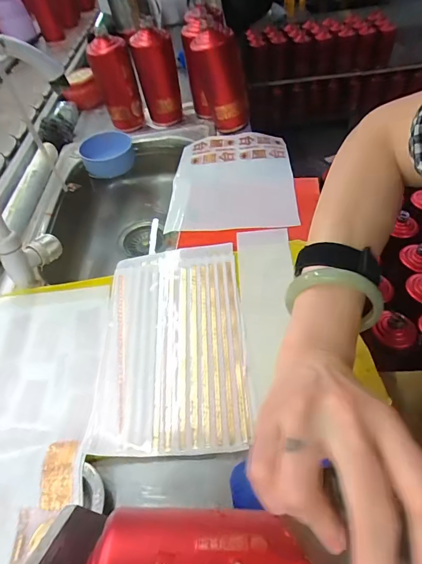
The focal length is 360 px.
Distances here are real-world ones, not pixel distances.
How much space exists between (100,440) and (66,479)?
4.3 centimetres

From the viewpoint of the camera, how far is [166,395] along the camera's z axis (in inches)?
15.19

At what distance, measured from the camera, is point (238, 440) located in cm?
34.2

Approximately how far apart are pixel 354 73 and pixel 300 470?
2309 mm

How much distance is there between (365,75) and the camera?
6.545 ft

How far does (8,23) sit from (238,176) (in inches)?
54.37

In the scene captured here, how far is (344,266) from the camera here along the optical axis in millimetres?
276

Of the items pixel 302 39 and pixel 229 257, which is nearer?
pixel 229 257

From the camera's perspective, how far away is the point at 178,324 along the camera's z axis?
0.440 meters

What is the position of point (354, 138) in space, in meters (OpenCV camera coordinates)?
(0.134, -0.133, 0.331)

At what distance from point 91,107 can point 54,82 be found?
0.544 metres

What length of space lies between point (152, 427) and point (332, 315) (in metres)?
0.219

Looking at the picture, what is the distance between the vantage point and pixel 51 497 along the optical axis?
33.0 centimetres

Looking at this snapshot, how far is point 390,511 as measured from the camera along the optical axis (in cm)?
14.8

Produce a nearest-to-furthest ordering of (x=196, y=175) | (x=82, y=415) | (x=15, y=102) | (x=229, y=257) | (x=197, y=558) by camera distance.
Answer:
(x=197, y=558) < (x=82, y=415) < (x=229, y=257) < (x=196, y=175) < (x=15, y=102)

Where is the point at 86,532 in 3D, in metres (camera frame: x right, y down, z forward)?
(-0.090, 0.180, 0.256)

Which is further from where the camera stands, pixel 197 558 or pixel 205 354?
pixel 205 354

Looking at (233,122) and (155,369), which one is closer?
(155,369)

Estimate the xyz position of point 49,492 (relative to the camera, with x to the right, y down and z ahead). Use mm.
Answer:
(-151, 196, 332)

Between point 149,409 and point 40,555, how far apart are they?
0.174 metres

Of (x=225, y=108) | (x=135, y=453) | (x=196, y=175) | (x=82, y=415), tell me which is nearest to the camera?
(x=135, y=453)

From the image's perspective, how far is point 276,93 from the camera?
1.905 meters

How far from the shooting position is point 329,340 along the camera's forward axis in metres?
0.256
